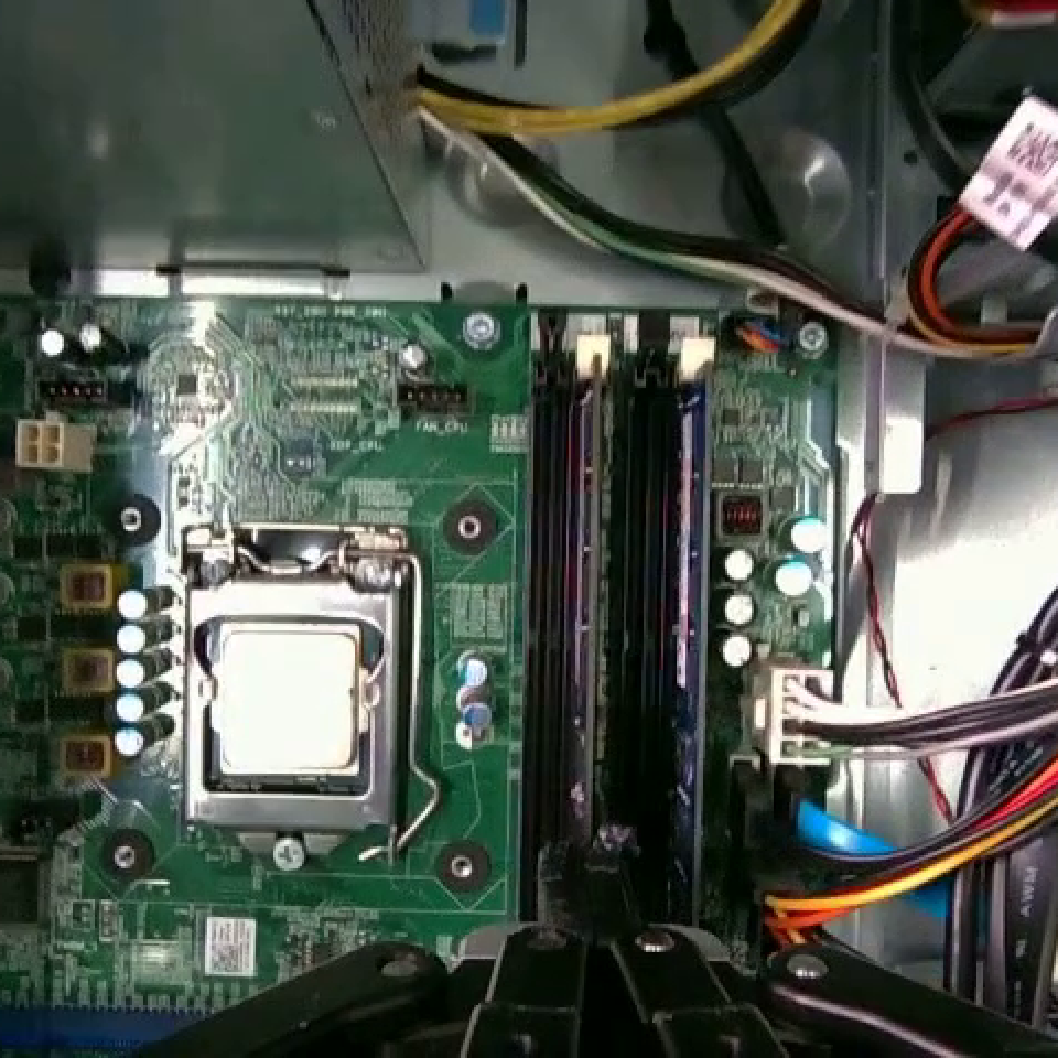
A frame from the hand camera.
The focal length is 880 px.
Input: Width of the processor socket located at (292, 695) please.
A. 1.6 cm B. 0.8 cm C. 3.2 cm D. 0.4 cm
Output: C.
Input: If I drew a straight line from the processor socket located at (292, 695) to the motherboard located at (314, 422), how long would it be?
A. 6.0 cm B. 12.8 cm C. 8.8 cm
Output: A.
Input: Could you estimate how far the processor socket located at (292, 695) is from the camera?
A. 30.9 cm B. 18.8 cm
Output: B.
